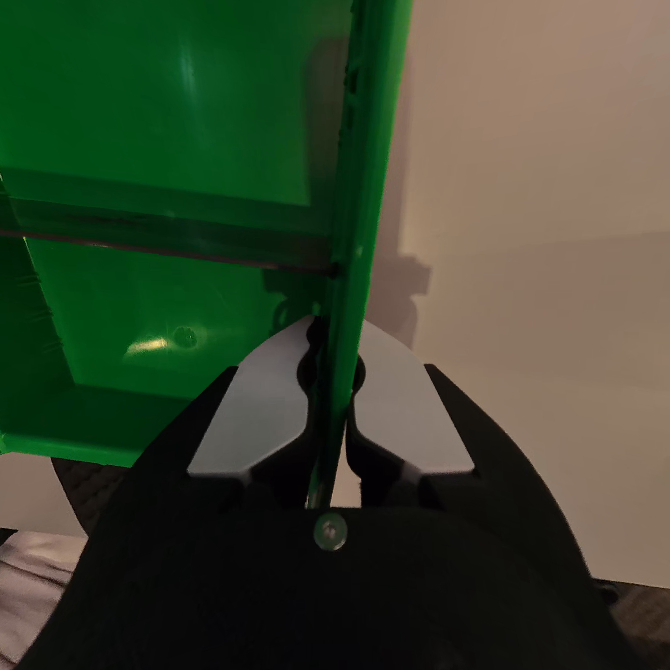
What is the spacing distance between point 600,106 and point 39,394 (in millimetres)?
349

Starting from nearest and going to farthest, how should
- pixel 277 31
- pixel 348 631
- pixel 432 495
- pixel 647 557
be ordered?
pixel 348 631
pixel 432 495
pixel 277 31
pixel 647 557

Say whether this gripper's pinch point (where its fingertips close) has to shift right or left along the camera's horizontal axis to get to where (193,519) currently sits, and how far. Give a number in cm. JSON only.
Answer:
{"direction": "left", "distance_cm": 2.7}

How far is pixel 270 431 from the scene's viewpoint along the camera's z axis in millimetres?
73

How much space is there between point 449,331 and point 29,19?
0.835 feet

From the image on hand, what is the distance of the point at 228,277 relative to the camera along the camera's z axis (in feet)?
0.56

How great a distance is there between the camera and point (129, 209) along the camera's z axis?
156 mm

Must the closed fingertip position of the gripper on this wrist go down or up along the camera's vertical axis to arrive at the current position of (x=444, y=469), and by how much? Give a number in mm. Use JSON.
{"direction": "down", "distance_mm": 37}

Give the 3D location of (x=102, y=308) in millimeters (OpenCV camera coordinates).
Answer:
(-153, -17, 185)

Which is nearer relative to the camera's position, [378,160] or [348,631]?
[348,631]

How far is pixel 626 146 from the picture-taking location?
0.430 ft

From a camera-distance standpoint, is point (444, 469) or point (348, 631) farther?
point (444, 469)

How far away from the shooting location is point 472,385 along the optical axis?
0.19 meters

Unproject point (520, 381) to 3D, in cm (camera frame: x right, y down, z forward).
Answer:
(12.4, 3.1, 18.9)

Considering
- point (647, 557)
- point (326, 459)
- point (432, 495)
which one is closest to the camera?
point (432, 495)

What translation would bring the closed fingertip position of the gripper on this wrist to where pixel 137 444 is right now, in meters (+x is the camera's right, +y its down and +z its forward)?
(-0.125, 0.076, 0.034)

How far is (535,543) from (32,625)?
590 mm

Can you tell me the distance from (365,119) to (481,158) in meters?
0.11

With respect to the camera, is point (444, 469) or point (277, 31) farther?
point (277, 31)

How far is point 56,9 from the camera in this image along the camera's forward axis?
0.402ft

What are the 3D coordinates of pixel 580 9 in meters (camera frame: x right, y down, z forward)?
(0.099, -0.131, 0.113)

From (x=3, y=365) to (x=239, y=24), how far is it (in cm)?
22.0

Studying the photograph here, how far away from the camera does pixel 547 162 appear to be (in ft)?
0.45

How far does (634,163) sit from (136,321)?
289 millimetres

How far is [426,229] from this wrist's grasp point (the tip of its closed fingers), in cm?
7.2

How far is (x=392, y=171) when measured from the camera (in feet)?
0.47

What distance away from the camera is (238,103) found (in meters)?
0.13
